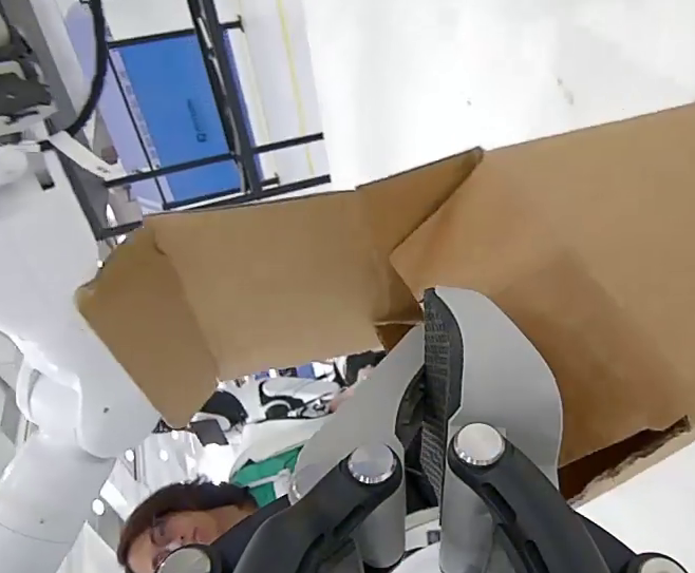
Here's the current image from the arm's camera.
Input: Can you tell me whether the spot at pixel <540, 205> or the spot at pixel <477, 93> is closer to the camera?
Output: the spot at pixel <540, 205>
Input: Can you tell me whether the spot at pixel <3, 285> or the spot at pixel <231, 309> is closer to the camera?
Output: the spot at pixel <231, 309>
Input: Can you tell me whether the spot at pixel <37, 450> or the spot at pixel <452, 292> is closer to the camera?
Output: the spot at pixel <452, 292>
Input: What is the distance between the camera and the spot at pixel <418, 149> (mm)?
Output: about 378 millimeters
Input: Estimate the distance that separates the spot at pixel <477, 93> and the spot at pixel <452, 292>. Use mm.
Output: about 192 millimeters
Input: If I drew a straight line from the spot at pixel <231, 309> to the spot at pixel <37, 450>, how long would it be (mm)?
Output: about 455 millimeters
